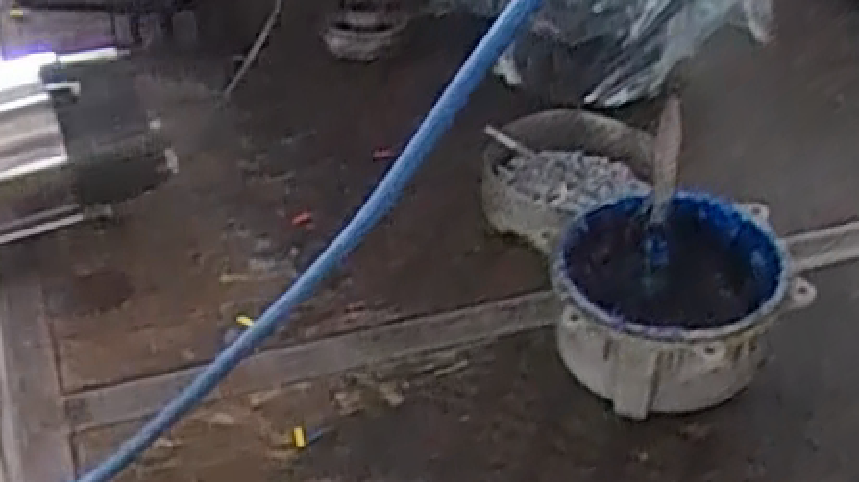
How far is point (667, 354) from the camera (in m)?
0.711
